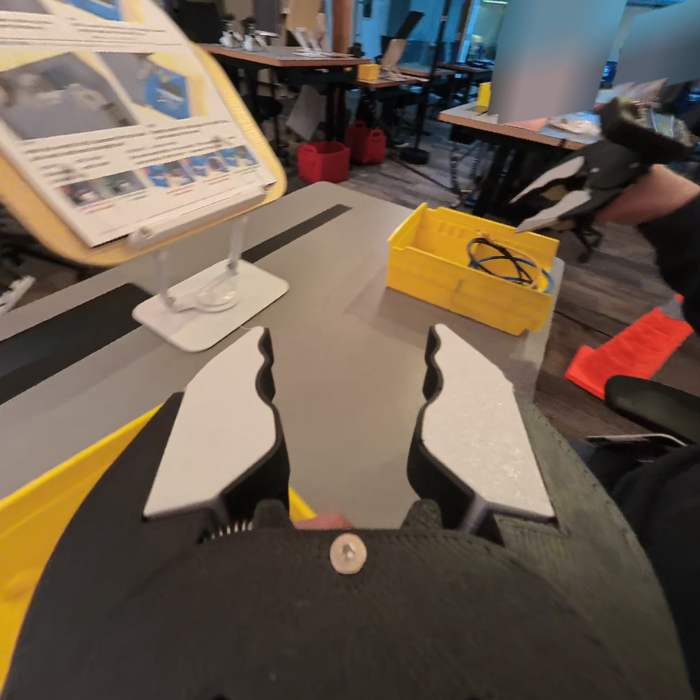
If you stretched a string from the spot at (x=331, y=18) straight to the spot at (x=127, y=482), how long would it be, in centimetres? around 563.5 cm
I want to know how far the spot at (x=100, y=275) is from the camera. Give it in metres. around 0.549 m
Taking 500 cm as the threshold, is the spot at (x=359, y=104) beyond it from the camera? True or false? false
